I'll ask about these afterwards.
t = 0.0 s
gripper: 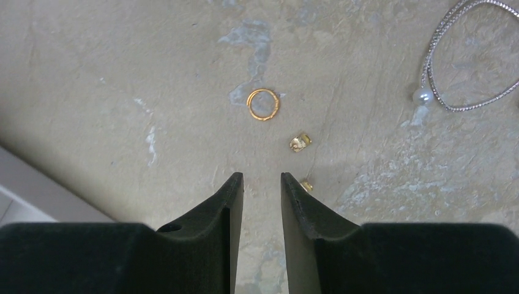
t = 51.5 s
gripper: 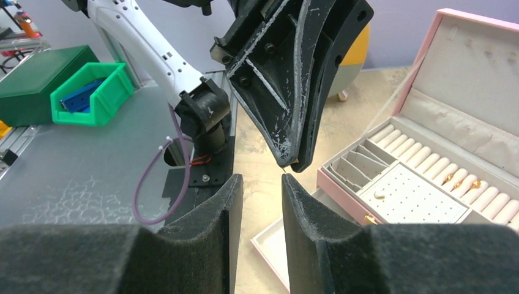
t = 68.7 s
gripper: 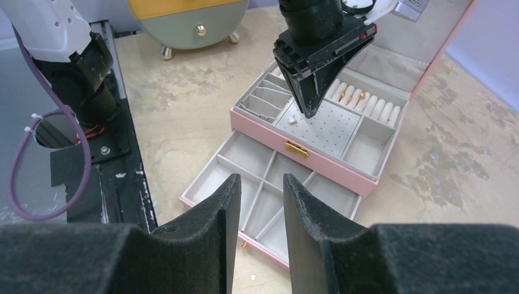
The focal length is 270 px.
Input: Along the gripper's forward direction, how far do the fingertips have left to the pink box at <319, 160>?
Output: The pink box at <319, 160> is 0.136 m ahead.
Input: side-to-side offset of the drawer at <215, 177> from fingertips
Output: Maybe 0.074 m left.
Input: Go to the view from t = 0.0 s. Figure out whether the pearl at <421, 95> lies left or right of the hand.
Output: Looks like right.
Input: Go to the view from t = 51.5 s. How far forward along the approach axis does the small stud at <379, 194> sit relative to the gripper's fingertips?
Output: About 0.098 m, forward only.
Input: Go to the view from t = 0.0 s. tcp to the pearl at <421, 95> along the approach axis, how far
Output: About 0.051 m, forward only.
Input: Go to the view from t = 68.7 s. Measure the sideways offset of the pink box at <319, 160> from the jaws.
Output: Probably 0.076 m right.
